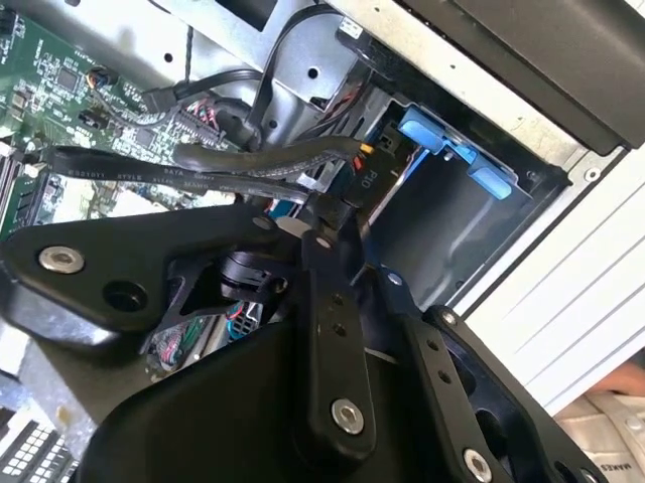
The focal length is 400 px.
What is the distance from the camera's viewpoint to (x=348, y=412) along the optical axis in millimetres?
65

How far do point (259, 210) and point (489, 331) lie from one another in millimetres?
326

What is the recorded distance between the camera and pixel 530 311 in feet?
1.188

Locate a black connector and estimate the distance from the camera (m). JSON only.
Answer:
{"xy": [354, 187], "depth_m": 0.146}

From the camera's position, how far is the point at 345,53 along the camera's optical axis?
0.182m

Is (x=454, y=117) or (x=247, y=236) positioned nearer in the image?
(x=247, y=236)

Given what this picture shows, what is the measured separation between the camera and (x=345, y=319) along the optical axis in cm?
8.7

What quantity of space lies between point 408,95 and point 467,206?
0.078m

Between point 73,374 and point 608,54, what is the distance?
156 mm

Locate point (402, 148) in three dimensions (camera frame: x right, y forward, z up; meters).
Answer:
(0.030, 0.149, 0.034)

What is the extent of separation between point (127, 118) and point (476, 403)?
275mm

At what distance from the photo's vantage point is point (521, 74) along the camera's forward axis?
0.120 metres

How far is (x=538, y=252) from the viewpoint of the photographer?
335mm

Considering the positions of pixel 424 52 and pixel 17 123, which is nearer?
pixel 424 52

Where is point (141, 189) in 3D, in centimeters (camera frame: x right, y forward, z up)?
(-13.3, 29.4, 3.8)

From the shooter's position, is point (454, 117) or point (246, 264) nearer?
point (246, 264)

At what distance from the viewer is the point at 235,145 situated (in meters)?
0.281

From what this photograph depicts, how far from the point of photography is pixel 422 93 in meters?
0.143
